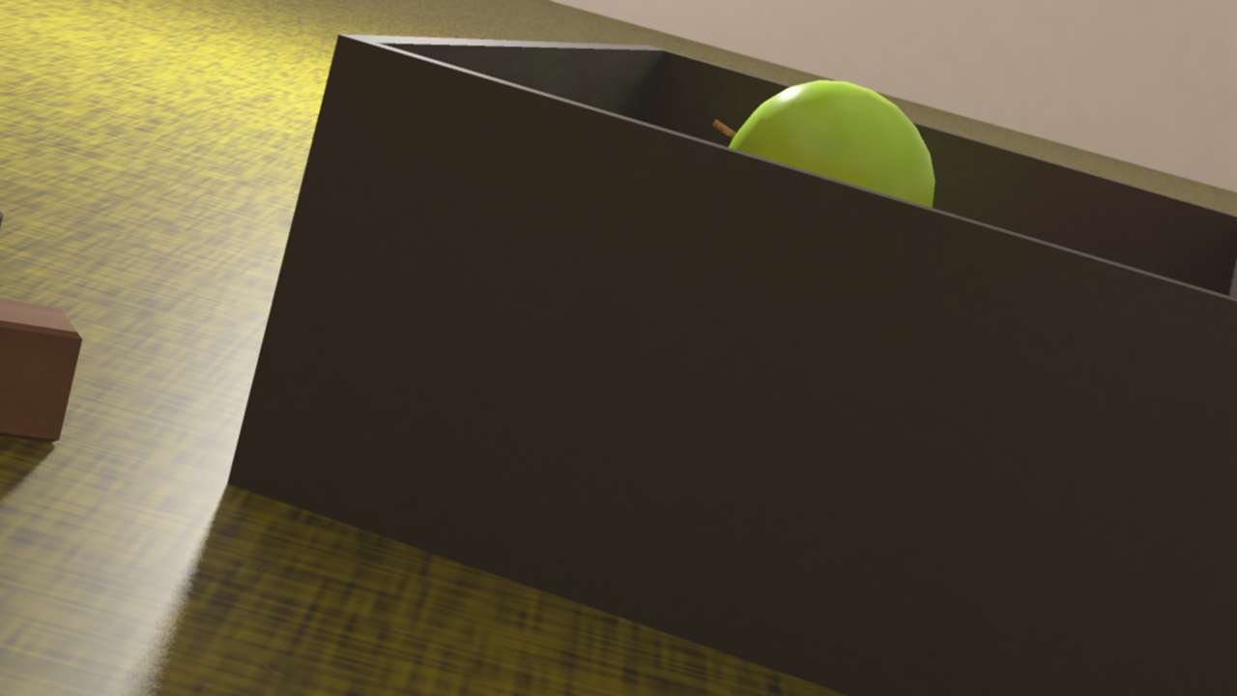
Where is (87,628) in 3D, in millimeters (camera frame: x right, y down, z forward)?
(-108, 57, 436)

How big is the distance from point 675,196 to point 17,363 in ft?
0.560

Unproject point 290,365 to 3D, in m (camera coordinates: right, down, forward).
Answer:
(-0.084, 0.005, 0.548)

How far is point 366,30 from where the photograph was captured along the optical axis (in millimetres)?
2118

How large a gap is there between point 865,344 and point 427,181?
0.116 meters

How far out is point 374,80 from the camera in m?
0.533

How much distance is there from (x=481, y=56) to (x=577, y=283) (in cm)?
13.1

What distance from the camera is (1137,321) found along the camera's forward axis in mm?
500

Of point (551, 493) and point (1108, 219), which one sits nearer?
point (551, 493)

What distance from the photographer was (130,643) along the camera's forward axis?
43.5 cm

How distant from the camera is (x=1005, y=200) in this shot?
0.870 m

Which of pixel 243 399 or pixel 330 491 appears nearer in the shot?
pixel 330 491

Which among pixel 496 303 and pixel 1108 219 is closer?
pixel 496 303

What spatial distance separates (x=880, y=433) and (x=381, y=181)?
0.139m

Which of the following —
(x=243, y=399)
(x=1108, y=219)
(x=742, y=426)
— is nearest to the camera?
(x=742, y=426)

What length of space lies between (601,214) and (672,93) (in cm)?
37.7

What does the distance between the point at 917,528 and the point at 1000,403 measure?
1.44 inches

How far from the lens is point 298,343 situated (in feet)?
1.794

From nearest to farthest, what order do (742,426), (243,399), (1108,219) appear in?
(742,426)
(243,399)
(1108,219)

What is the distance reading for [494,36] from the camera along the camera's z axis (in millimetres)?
2556

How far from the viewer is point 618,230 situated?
524 millimetres

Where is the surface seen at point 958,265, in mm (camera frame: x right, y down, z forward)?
(81, -20, 507)

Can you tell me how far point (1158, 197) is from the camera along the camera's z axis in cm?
85.6
